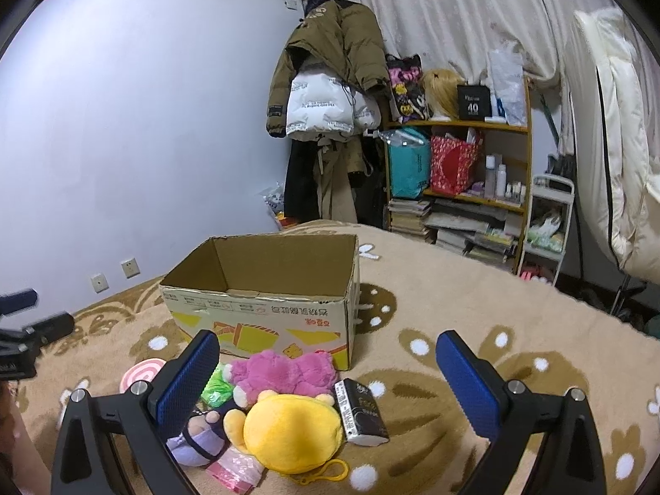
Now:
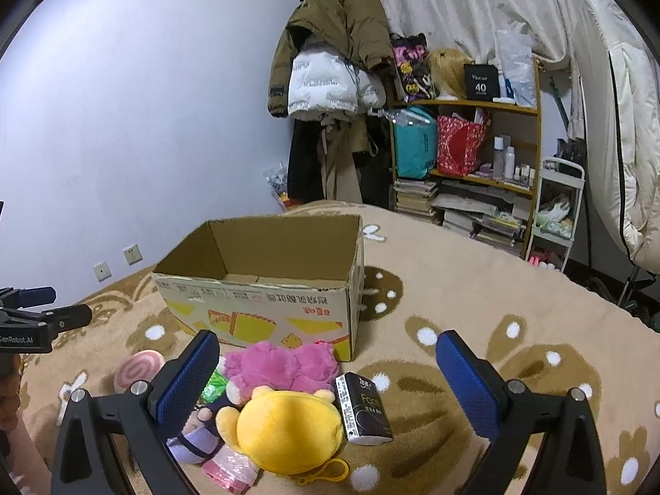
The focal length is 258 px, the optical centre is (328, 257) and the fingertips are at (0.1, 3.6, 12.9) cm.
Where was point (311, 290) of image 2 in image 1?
[313, 303]
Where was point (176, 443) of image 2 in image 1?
[184, 444]
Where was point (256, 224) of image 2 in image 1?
[258, 242]
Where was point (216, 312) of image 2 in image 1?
[221, 324]
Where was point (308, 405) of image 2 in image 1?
[310, 407]
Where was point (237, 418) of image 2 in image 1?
[244, 420]
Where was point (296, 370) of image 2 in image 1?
[298, 376]
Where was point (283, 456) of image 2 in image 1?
[287, 455]
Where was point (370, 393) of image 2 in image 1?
[367, 397]
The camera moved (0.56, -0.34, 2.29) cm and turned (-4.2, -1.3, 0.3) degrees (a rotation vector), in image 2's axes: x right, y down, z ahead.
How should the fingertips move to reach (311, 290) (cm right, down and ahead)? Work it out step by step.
In image 1: (313, 303)
Lens distortion: small
Without the rotation = (313, 303) rotated by (4.2, 1.3, -0.3) degrees = (319, 284)
Disparity in x = 319 - 311 = 8 px, too small to triangulate
Estimated depth ≈ 21.6 cm
Right of the camera = (x - centre x) * depth / focal length = (311 - 328) * 21.6 / 258 = -1.4 cm
Down from the camera = (y - centre y) * depth / focal length = (290 - 257) * 21.6 / 258 = 2.8 cm
From the fingertips = (right, down, depth) - fingertips = (-1.4, 2.8, 21.6) - (0.1, 3.6, 12.9) = (-1.5, -0.8, 8.7) cm
Between the fingers? no
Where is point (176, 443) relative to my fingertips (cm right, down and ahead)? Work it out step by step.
In image 1: (184, 444)
Lens distortion: too large to triangulate
Estimated depth ≈ 14.3 cm
Right of the camera ≈ -12.5 cm
Down from the camera ≈ 15.3 cm
From the fingertips = (right, down, depth) - fingertips = (-12.5, 15.3, 14.3) - (0.1, 3.6, 12.9) = (-12.6, 11.7, 1.4) cm
Between the fingers? no
